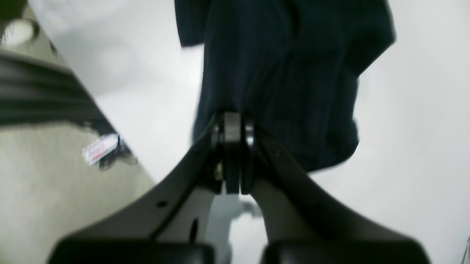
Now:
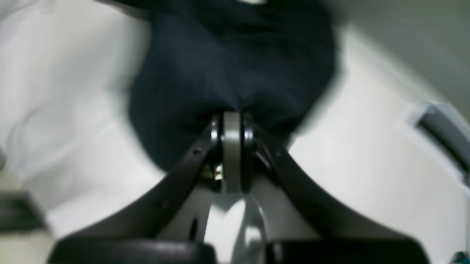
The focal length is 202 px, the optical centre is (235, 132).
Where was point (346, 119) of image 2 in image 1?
out of view
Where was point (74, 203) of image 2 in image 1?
[146, 95]
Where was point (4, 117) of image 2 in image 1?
out of view
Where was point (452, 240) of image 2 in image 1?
out of view
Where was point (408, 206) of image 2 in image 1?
out of view
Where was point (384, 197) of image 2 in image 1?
out of view
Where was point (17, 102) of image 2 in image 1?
out of view
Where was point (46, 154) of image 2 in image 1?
[99, 16]
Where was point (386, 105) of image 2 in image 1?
out of view
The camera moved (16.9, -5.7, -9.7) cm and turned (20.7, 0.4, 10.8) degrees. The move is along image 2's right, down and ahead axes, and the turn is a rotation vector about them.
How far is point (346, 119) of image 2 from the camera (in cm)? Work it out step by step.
Same point in image 1: out of view, so can't triangulate
Depth ≈ 46.1 cm
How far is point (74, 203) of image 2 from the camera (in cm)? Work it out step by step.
Same point in image 1: (146, 95)
Lens distortion: small
Corrected for the turn = (146, 95) rotated by (-20.7, -0.4, -10.8) degrees = (145, 186)
Disparity in x = 145 − 74 = 71 px
Pixels from centre = 145 − 235 = -90 px
Depth = (focal length × move right − pixels from centre × move ahead) / disparity = (202 × 16.9 − (-90) × (-9.7)) / 71 = (3413.8 − 873) / 71 = 2540.8 / 71 = 35.8 cm
